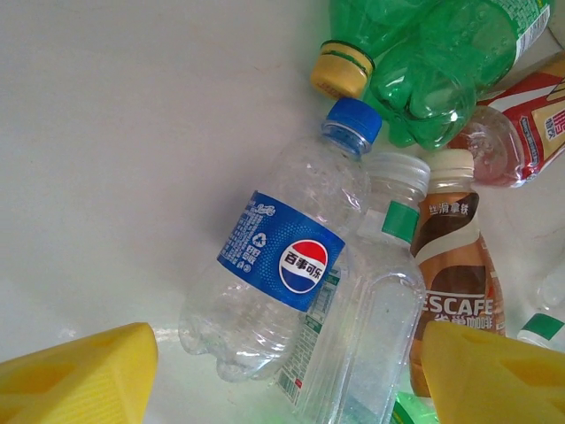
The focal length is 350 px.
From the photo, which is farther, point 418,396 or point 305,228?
point 418,396

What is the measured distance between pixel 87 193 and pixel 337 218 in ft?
0.45

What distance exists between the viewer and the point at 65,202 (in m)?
0.18

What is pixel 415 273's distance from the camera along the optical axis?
19.7 centimetres

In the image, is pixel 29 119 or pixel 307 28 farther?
pixel 307 28

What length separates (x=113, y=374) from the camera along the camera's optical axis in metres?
0.07

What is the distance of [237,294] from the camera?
0.16 meters

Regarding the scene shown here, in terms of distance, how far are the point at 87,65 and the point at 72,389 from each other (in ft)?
0.57

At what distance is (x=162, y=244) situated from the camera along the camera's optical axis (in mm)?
202

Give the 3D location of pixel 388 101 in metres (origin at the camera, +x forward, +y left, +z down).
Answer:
(0.196, -0.060, -0.063)

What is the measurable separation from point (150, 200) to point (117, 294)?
0.186 feet

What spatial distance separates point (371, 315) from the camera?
17.9 cm

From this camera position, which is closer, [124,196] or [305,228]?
[305,228]

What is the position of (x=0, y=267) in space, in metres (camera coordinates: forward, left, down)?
(0.180, 0.147, 0.029)

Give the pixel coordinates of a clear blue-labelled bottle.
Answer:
[278,256]

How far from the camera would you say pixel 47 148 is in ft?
0.59

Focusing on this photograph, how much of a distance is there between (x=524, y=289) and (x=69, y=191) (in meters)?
0.34

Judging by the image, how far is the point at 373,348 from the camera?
0.18m
